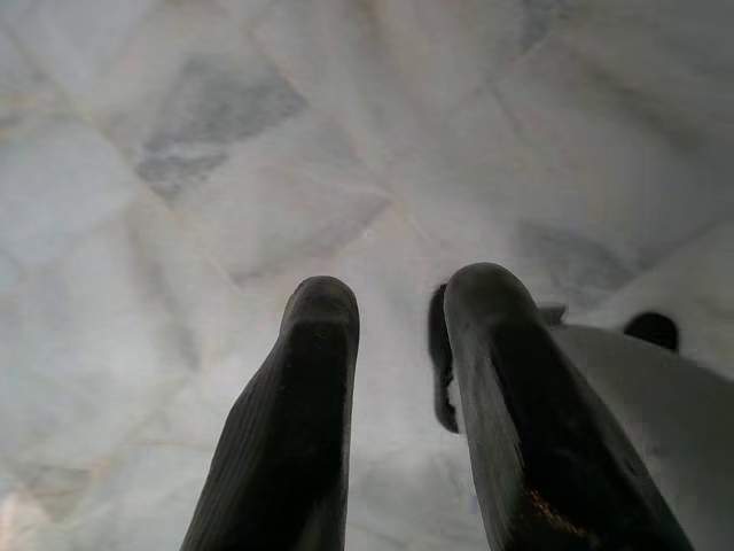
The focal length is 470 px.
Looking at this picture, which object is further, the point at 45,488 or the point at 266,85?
the point at 45,488

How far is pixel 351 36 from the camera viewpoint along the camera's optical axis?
24.83 inches

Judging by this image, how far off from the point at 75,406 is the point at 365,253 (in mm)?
503

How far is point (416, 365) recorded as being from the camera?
0.644 metres

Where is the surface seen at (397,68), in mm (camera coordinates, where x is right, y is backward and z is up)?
(33, -626, 278)

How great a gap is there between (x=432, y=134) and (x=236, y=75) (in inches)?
11.32

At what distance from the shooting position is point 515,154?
619 millimetres

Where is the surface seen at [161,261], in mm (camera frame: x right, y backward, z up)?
(-308, -677, 20)

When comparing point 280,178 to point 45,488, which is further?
point 45,488

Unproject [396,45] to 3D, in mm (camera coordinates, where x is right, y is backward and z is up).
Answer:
(32, -625, 309)

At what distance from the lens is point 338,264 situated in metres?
0.649

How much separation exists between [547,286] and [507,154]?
184 mm

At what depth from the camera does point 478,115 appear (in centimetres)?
62.0

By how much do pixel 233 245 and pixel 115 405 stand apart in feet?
1.004

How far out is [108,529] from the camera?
70.9 cm

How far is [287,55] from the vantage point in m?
0.641

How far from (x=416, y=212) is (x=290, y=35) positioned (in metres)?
0.301

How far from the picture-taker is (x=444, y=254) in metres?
0.634

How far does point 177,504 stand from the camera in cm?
69.3

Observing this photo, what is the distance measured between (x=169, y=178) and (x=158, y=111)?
0.097 m
